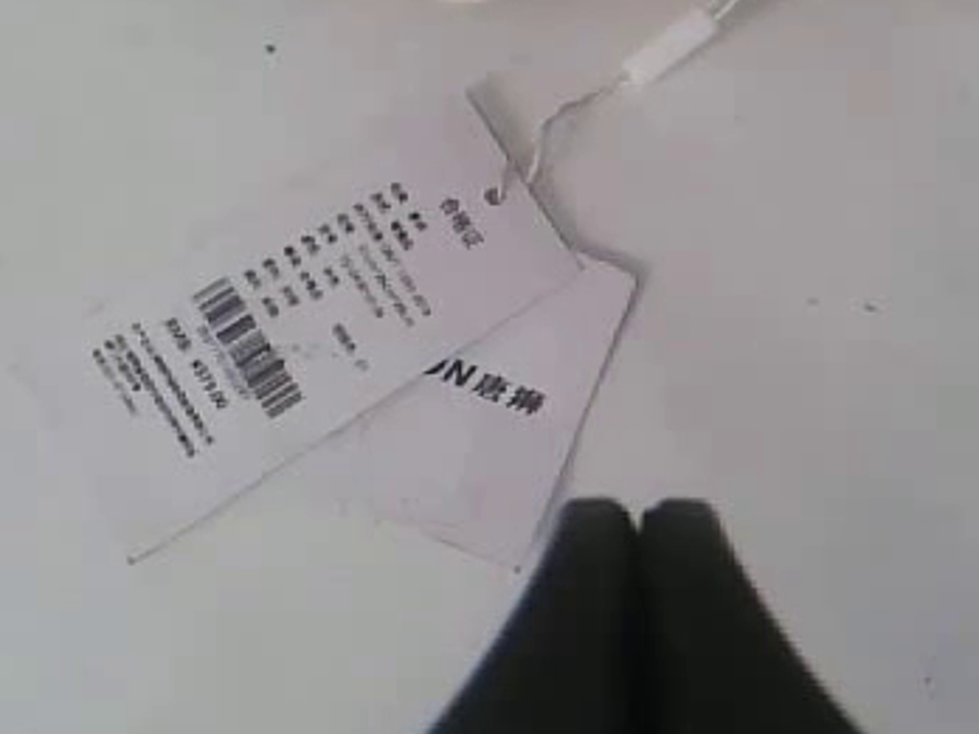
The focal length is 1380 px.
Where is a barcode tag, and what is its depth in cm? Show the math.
Location: (381, 265)
Endpoints: (81, 458), (485, 197)
Apparent size = √((485 - 81)² + (458 - 197)²) = 481 px
Physical size ≈ 9.6 cm
Distance = focal length · physical size / apparent size = 1380 · 9.6 / 481 = 27.5 cm
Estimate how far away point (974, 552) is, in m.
0.291
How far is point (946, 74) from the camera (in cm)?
31.6
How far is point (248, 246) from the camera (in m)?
0.289
